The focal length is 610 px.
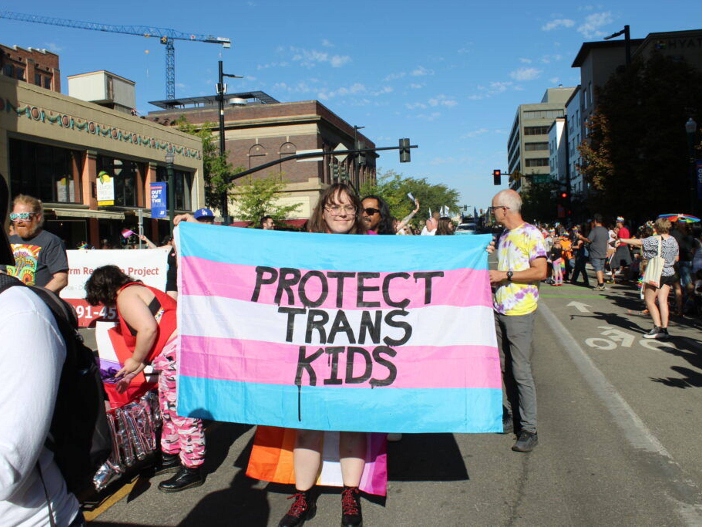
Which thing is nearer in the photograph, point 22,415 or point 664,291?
point 22,415

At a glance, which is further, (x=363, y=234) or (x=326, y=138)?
(x=326, y=138)

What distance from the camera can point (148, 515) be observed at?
375 centimetres

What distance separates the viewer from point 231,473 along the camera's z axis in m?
4.48

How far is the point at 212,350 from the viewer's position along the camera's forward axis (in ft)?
12.0

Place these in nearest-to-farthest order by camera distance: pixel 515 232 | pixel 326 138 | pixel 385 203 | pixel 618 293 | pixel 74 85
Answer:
pixel 515 232, pixel 385 203, pixel 618 293, pixel 74 85, pixel 326 138

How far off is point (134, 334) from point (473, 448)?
9.19 feet

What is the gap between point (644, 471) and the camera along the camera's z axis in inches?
170

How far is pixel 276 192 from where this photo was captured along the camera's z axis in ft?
142

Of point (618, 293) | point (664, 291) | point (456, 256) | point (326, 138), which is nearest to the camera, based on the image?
point (456, 256)

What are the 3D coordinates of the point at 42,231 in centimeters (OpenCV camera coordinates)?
(-264, -27, 523)

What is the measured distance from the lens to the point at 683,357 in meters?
8.35

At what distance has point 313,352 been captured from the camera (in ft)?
11.8

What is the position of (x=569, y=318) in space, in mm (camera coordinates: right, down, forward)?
(4356, 1099, 12113)

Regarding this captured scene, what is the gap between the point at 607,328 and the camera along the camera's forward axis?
10.8 metres

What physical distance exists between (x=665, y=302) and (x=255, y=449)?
26.4ft

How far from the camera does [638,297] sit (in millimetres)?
15604

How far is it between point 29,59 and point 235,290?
54725mm

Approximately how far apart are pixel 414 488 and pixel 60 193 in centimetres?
2165

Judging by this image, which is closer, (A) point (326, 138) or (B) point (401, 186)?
(A) point (326, 138)

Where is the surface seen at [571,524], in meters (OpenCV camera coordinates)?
(1.29, 1.52, 3.55)

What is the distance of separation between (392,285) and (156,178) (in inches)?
1057

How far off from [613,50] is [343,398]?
61.0m
